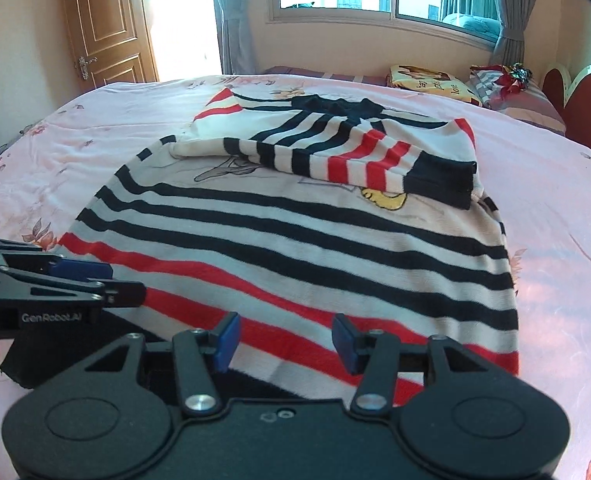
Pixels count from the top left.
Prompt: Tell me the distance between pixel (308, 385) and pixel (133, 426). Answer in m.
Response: Just about 0.130 m.

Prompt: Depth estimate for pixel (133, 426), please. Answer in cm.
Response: 4.2 cm from the camera.

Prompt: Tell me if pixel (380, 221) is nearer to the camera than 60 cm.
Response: Yes.

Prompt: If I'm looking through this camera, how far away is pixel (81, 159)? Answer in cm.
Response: 40.2 cm, roughly.

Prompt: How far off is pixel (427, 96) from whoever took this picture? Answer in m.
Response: 0.522 m or so.

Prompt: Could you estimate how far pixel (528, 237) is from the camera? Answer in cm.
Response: Depth: 24.0 cm.

